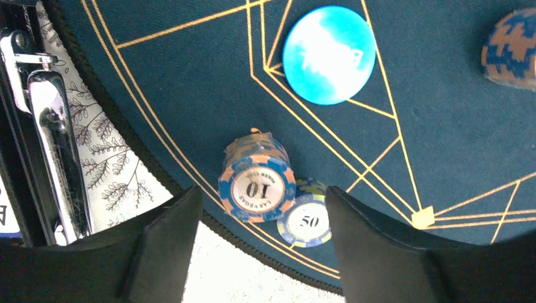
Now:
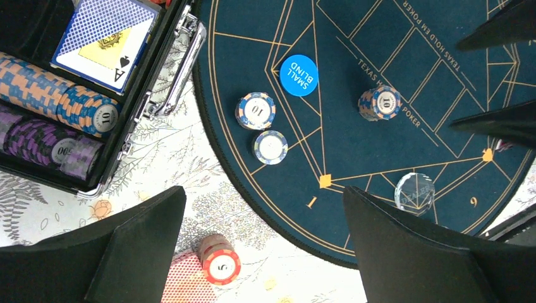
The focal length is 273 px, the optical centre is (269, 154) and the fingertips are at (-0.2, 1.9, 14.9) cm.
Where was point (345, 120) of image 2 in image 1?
[453, 104]
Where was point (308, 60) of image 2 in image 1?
[343, 13]
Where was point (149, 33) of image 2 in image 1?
out of view
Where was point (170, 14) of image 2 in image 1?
out of view
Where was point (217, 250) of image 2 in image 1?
out of view
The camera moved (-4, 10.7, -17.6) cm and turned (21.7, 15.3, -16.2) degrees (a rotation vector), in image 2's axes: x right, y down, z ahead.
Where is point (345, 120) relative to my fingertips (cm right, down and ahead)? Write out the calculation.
Same point in image 1: (453, 104)
Lens distortion: small
With the camera's turn undone = (453, 104) rotated by (-21.7, -15.3, 16.2) degrees = (358, 247)
Disparity in y = 247 − 120 = 127 px
Pixels from centre = 247 − 154 = 93 px
Depth = (focal length × move down − pixels from centre × move ahead) / disparity = (273 × 10.7 − 93 × (-17.6)) / 127 = (2921.1 − (-1636.8)) / 127 = 4557.9 / 127 = 35.9 cm
Right of the camera = (x − centre x) × depth / focal length = (345 − 269) × 35.9 / 273 = 10.0 cm
Down from the camera = (y − centre y) × depth / focal length = (120 − 154) × 35.9 / 273 = -4.5 cm
From the fingertips = (right, down, depth) − fingertips = (10.0, -4.5, 35.9) − (-0.2, 1.9, 14.9) = (10.2, -6.4, 21.0) cm
Would closing now pinch that exact spot? no
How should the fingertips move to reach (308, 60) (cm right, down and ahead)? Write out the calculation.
Same point in image 1: (343, 13)
Lens distortion: small
With the camera's turn undone = (343, 13) rotated by (-21.7, -15.3, 16.2) degrees = (283, 142)
Disparity in y = 142 − 60 = 82 px
Pixels from centre = 142 − 154 = -12 px
Depth = (focal length × move down − pixels from centre × move ahead) / disparity = (273 × 10.7 − (-12) × (-17.6)) / 82 = (2921.1 − 211.2) / 82 = 2709.9 / 82 = 33.0 cm
Right of the camera = (x − centre x) × depth / focal length = (308 − 269) × 33.0 / 273 = 4.7 cm
Down from the camera = (y − centre y) × depth / focal length = (60 − 154) × 33.0 / 273 = -11.4 cm
From the fingertips = (right, down, depth) − fingertips = (4.7, -11.4, 33.0) − (-0.2, 1.9, 14.9) = (4.9, -13.3, 18.1) cm
Would closing now pinch that exact spot? no
